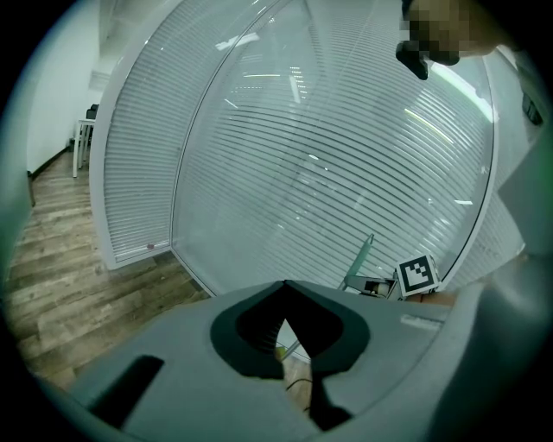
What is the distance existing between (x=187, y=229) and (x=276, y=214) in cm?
57.2

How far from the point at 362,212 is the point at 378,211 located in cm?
4.8

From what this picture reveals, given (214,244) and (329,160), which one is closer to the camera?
(329,160)

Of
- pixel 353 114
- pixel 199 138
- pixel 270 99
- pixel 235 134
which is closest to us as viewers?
pixel 353 114

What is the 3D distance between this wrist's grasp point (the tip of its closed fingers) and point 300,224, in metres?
0.31

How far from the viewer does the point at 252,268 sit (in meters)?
0.51

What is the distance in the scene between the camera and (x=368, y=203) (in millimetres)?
327

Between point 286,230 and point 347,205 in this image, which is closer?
point 347,205

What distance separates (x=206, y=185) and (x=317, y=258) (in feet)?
1.81

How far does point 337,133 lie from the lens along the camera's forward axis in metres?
0.33

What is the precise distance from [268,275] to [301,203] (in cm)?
30.9

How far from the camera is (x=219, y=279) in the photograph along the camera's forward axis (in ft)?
2.01

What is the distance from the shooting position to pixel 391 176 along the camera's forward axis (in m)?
0.29

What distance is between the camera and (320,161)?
1.185ft

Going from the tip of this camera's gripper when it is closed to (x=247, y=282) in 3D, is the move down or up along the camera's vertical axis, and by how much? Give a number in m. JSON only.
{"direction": "down", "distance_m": 0.234}

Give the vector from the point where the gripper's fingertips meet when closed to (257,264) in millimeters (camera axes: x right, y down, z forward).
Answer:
(-104, 132, 389)

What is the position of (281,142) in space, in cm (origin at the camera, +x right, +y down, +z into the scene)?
(0.0, -25.1, 39.3)

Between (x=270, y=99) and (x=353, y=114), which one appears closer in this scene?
(x=353, y=114)

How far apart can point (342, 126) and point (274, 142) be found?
22.1 centimetres

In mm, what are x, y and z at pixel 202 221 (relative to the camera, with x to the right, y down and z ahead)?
(-386, 16, 584)

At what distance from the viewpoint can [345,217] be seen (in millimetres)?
359

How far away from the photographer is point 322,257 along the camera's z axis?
399 mm

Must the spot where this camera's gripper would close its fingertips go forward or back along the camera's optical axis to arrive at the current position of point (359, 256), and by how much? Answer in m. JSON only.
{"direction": "forward", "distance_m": 0.168}

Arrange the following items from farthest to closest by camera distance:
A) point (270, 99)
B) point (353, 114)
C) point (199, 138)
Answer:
point (199, 138)
point (270, 99)
point (353, 114)

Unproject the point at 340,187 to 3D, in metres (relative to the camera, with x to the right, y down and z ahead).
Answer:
(0.171, -0.088, 0.351)

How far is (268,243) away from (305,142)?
1.194 feet

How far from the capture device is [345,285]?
0.892 ft
